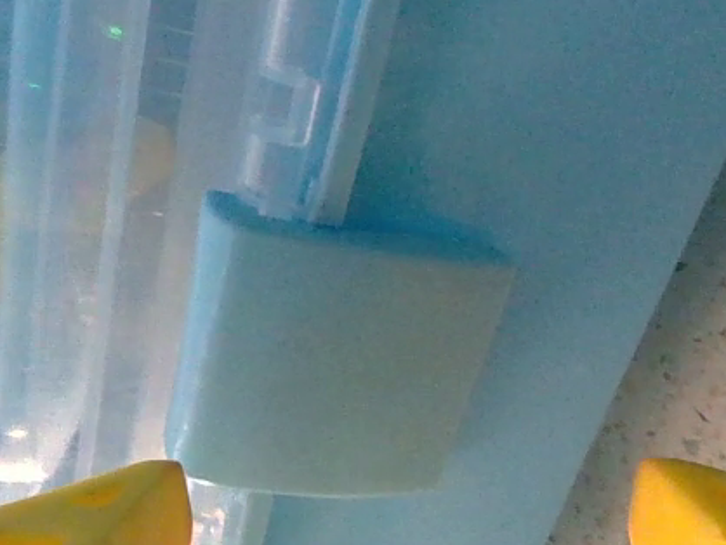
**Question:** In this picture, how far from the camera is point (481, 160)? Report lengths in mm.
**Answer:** approximately 101 mm

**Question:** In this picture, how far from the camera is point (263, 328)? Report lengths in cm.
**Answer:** approximately 9.9 cm

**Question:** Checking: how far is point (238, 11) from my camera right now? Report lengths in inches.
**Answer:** approximately 4.0 in

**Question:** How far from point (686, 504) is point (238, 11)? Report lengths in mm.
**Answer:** approximately 89 mm

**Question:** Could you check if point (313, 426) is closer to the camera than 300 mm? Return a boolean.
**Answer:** true

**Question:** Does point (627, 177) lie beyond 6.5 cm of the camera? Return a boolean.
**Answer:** true

